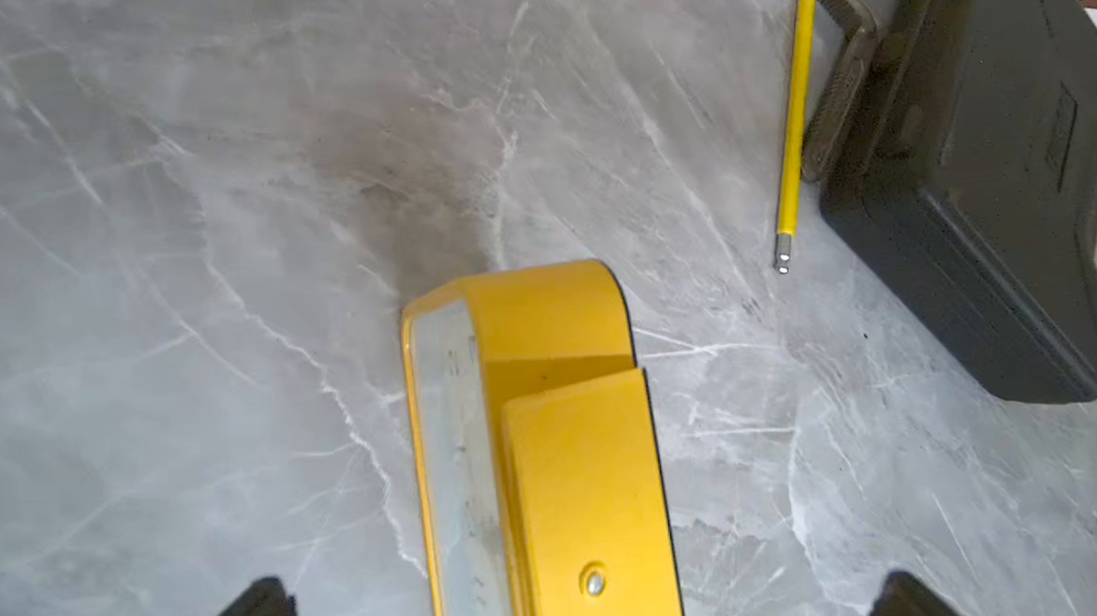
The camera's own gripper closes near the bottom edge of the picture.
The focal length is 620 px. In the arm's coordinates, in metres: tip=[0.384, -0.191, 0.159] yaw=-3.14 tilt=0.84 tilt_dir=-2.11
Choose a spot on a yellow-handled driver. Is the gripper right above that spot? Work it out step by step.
Yellow-handled driver: at (794, 117)
Spot straight below the gripper: (373, 502)
Error right in the image ≈ 0.212 m
Error up in the image ≈ 0.179 m
Image right, in the arm's axes = (cos(yaw), sin(yaw)) = (cos(-3.14), sin(-3.14)) = (-1.000, -0.002)
Image up, in the arm's axes = (-sin(yaw), cos(yaw)) = (0.002, -1.000)
Move = error right × image right + error up × image up = 0.212 × (-1.000, -0.002) + 0.179 × (0.002, -1.000) = (-0.212, -0.179) m
Target = tip + move = (0.384, -0.191) + (-0.212, -0.179) = (0.172, -0.370) m
Distance to move = √((-0.212)² + (-0.179)²) = 0.277 m
Lined up (within 0.02 m)? 0.277 ≥ 0.02, so no
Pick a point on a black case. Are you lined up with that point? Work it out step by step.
Black case: at (974, 165)
Spot straight below the gripper: (373, 502)
Error right in the image ≈ 0.273 m
Error up in the image ≈ 0.144 m
Image right, in the arm's axes = (cos(yaw), sin(yaw)) = (cos(-3.14), sin(-3.14)) = (-1.000, -0.002)
Image up, in the arm's axes = (-sin(yaw), cos(yaw)) = (0.002, -1.000)
Move = error right × image right + error up × image up = 0.273 × (-1.000, -0.002) + 0.144 × (0.002, -1.000) = (-0.273, -0.145) m
Target = tip + move = (0.384, -0.191) + (-0.273, -0.145) = (0.111, -0.336) m
Distance to move = √((-0.273)² + (-0.145)²) = 0.309 m
Lined up (within 0.02 m)? 0.309 ≥ 0.02, so no
